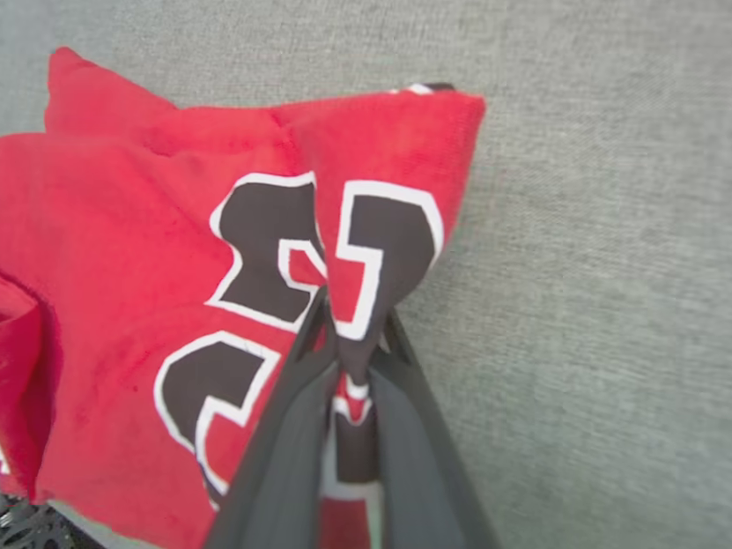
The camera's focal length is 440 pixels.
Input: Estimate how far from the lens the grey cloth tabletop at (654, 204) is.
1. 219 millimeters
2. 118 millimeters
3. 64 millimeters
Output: 2
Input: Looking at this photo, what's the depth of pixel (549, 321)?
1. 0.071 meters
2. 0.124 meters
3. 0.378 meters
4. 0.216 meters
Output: 2
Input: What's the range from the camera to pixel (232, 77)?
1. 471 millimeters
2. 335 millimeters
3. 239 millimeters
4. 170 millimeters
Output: 4
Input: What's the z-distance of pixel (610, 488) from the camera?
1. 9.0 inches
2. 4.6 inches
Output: 2
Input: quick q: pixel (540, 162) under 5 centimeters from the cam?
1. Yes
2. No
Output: 2
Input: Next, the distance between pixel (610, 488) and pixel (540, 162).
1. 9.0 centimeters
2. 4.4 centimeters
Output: 1
